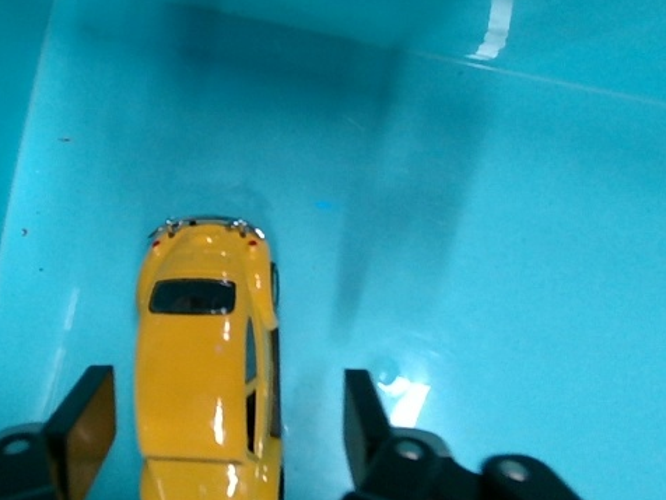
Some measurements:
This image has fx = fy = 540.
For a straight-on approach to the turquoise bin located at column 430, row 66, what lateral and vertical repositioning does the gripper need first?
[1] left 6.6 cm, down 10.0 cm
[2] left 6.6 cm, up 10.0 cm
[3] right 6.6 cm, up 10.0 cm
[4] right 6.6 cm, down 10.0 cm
[3]
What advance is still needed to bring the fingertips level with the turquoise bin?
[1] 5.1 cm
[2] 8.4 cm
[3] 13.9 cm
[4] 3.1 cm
[4]
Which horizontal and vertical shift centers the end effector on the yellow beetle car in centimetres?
Left 0.7 cm, up 1.1 cm.
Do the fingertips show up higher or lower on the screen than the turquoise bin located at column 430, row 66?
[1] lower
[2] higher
[1]
